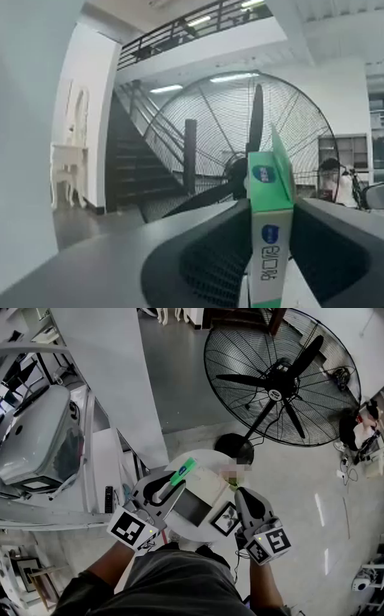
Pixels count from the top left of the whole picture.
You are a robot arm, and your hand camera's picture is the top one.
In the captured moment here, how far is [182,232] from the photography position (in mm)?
85

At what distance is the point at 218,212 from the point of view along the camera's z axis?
9.7cm

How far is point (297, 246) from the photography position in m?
0.093

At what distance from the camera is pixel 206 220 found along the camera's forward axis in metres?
0.092

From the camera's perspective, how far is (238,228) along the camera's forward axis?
0.098 meters

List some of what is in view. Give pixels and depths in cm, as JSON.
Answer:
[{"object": "package", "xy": [268, 225], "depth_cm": 9.8}]

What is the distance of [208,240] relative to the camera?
84mm

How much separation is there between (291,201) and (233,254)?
4.1cm

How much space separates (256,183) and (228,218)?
26mm

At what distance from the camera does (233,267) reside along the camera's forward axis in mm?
100

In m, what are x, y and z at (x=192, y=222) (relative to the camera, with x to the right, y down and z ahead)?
(-0.001, 0.032, 0.093)

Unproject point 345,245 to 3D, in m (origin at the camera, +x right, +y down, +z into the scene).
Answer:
(0.053, 0.040, 0.057)

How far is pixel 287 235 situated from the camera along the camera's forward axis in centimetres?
9.8
